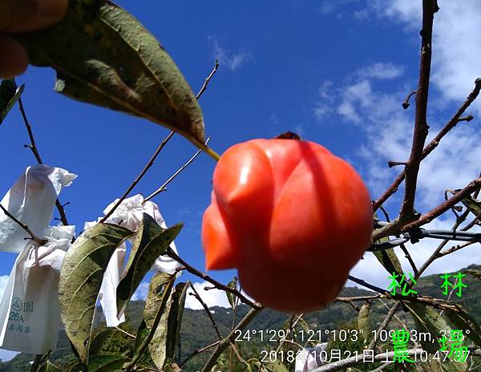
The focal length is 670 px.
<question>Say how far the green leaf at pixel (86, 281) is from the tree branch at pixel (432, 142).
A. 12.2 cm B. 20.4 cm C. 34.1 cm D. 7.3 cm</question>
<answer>C</answer>
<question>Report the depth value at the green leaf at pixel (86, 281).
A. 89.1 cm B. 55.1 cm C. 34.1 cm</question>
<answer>B</answer>
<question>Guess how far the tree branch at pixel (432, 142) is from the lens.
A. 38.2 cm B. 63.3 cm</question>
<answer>B</answer>
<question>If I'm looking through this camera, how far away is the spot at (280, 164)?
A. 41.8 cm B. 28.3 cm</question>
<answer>A</answer>
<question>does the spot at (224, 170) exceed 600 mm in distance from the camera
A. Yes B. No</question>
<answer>B</answer>
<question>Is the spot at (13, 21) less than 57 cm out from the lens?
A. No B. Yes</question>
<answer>B</answer>
